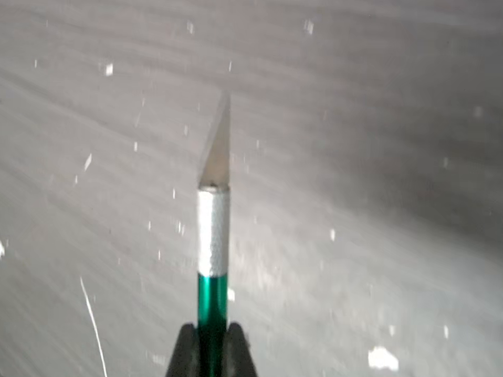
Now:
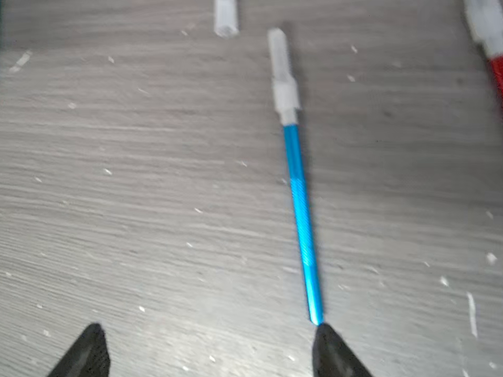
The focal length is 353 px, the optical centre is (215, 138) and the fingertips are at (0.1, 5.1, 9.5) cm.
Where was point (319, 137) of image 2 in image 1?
out of view
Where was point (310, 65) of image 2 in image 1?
out of view
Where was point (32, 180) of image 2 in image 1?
[182, 28]
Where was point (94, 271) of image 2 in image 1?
[259, 168]
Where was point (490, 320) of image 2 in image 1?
out of view
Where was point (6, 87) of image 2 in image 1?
out of view
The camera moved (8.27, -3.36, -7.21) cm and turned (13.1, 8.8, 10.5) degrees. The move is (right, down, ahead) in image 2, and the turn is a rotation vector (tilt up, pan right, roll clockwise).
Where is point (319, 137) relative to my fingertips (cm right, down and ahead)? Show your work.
In image 1: out of view, so can't triangulate
Estimated depth ~ 18.6 cm
Right of the camera = (x - centre x) * depth / focal length = (319 - 215) * 18.6 / 353 = 5.5 cm
Down from the camera = (y - centre y) * depth / focal length = (137 - 138) * 18.6 / 353 = -0.1 cm
From the fingertips = (right, down, depth) - fingertips = (5.5, -0.1, 18.6) - (0.1, 5.1, 9.5) = (5.4, -5.2, 9.1) cm
If I closed now, would that point be between the fingertips? no
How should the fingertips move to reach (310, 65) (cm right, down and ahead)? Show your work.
In image 1: out of view, so can't triangulate
Estimated depth ~ 19.1 cm
Right of the camera ~ 5.2 cm
Down from the camera ~ -3.7 cm
From the fingertips = (right, down, depth) - fingertips = (5.2, -3.7, 19.1) - (0.1, 5.1, 9.5) = (5.1, -8.8, 9.6) cm
If I closed now, would that point be between the fingertips? no
